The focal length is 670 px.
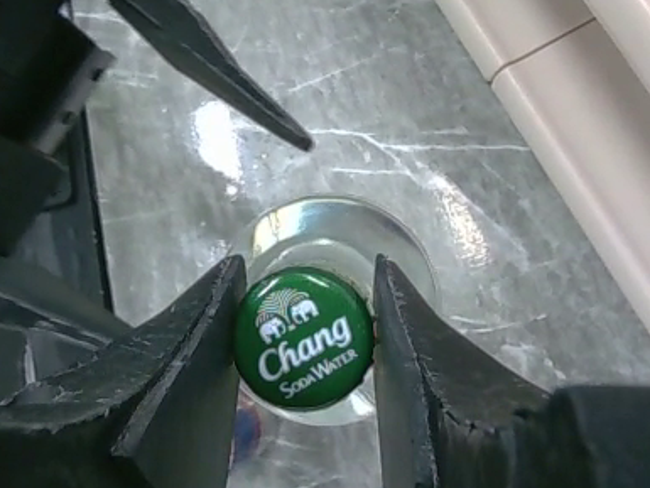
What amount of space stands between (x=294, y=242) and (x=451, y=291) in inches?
13.36

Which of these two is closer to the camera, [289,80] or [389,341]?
[389,341]

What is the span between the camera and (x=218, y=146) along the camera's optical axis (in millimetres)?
524

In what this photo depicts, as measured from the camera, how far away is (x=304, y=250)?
6.14 inches

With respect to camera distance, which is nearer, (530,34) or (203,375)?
(203,375)

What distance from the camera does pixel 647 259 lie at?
0.445 m

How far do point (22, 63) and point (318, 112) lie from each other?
0.327 m

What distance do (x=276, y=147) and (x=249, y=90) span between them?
0.300m

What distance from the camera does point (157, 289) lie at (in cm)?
51.5

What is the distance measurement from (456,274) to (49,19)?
1.147 feet

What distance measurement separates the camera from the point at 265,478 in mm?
79

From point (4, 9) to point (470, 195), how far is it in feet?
1.202

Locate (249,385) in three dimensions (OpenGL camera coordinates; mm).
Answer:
(-9, -16, -79)

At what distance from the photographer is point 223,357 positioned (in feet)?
0.293

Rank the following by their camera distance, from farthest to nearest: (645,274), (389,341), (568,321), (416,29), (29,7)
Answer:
1. (416,29)
2. (568,321)
3. (645,274)
4. (29,7)
5. (389,341)

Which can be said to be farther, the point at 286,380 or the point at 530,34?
the point at 530,34

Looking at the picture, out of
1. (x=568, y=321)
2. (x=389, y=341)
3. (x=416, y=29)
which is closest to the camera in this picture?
(x=389, y=341)

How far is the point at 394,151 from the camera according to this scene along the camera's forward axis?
0.504m

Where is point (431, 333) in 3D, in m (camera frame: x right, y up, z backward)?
(0.016, -0.013, -0.102)

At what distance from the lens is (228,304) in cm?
11.8

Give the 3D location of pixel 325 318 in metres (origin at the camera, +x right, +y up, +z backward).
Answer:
(0.000, -0.011, -0.105)

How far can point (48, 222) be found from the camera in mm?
532

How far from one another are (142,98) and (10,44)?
349 mm
